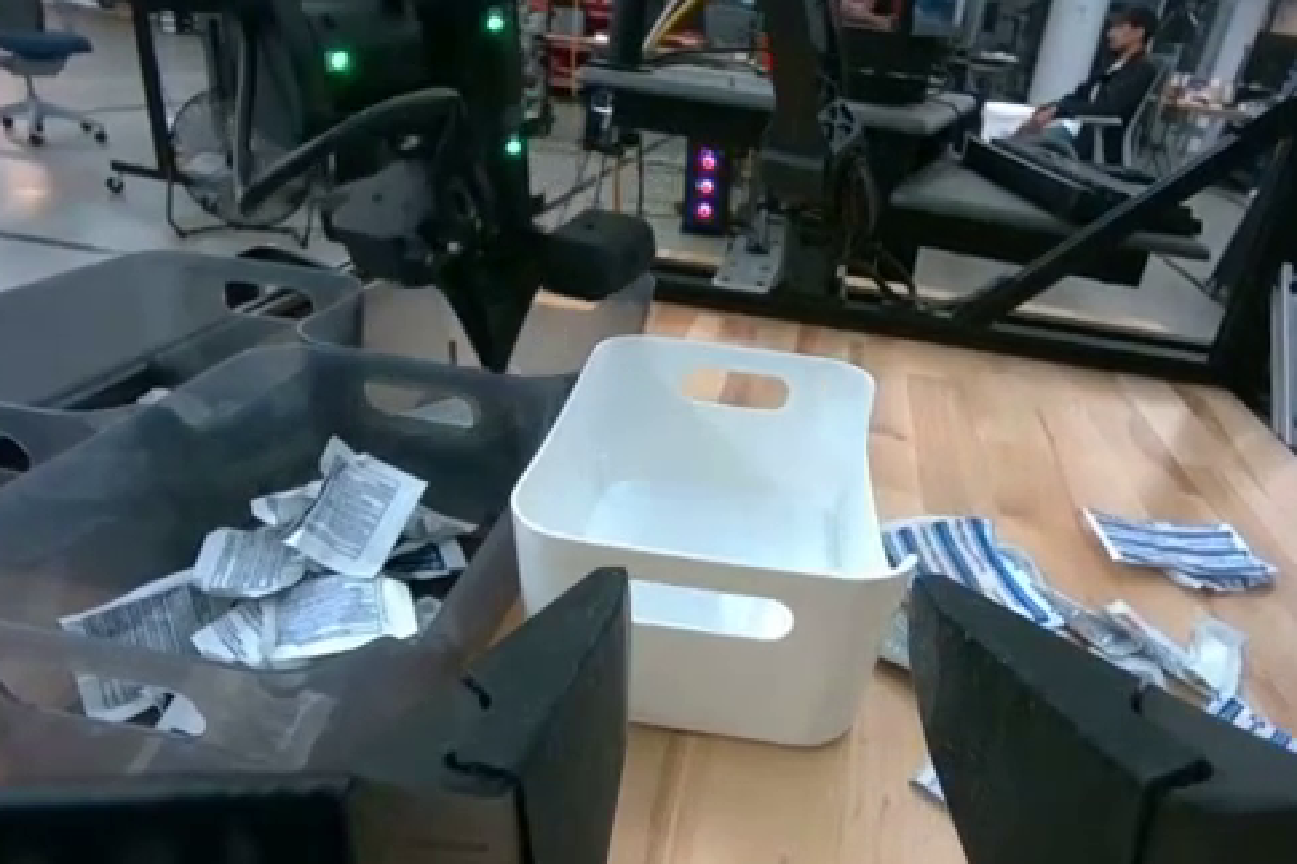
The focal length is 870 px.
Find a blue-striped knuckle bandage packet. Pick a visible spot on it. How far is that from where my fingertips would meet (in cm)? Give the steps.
Where the fingertips would meet: pixel (780, 608), depth ≈ 11.0 cm
Blue-striped knuckle bandage packet: pixel (1202, 552), depth ≈ 46.8 cm
Forward = object depth − fingertip depth = 46.8 − 11.0 = 35.8 cm
Right of the fingertips ≈ 26.3 cm
Down from the fingertips ≈ 3.3 cm
Straight-line distance = √(forward² + right² + down²) = √(35.8² + 26.3² + 3.3²) = 44.5 cm
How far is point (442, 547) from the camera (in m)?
0.373
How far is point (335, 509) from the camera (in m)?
0.334
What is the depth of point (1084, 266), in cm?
75.9
